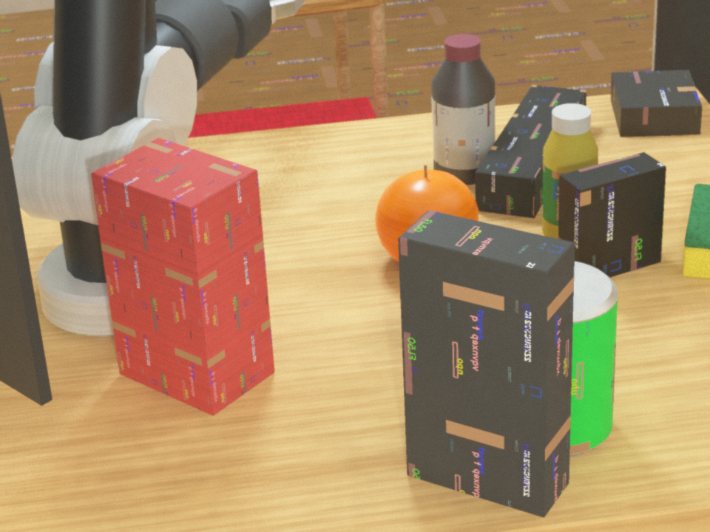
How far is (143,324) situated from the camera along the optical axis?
1123 millimetres

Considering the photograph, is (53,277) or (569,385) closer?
(569,385)

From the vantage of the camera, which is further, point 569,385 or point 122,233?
point 122,233

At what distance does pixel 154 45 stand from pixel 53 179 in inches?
5.00

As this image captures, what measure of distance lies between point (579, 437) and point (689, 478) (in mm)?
74

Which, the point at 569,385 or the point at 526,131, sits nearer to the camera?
the point at 569,385

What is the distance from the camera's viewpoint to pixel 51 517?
3.381ft

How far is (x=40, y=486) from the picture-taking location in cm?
105.9

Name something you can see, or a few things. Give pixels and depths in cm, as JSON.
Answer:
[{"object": "bottle", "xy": [462, 109], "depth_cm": 136.2}]

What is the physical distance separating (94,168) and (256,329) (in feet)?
0.54

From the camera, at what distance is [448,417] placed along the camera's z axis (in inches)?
39.69

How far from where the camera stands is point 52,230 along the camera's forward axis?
4.465 ft

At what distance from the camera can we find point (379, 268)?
1.28m

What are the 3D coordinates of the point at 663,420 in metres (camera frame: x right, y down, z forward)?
(0.206, 0.104, 1.090)

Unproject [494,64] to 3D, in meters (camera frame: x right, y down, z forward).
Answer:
(0.328, -0.474, 3.836)

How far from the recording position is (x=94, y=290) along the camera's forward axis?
1.21m

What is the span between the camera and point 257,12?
52.27 inches

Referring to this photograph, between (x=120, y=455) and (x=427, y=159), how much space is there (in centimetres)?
47.6
